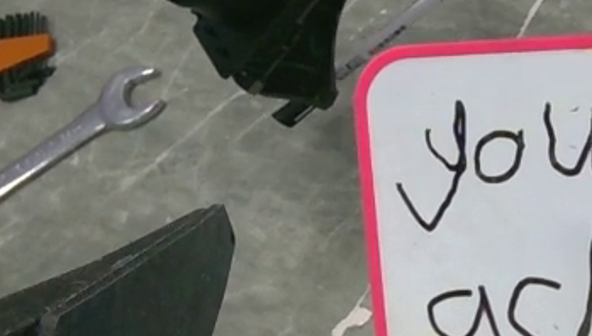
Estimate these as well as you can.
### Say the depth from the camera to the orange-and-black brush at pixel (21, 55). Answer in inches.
Around 24.6 inches.

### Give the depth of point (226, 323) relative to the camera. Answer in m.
Around 0.495 meters.

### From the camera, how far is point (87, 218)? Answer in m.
I'd estimate 0.561 meters.

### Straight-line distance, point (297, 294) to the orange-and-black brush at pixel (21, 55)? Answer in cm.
roughly 30.4 centimeters

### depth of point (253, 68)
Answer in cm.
Point (253, 68) sits about 40.3 centimeters away.

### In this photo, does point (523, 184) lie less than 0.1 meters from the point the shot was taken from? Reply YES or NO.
NO.

